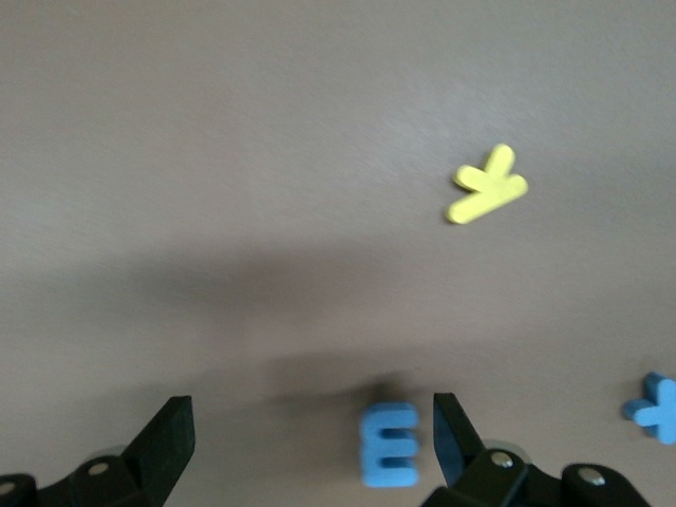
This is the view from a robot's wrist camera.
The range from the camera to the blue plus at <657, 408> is 6.9 in.
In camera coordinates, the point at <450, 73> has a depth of 6.6 in.
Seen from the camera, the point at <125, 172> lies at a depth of 6.7 in.
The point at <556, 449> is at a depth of 7.3 in.
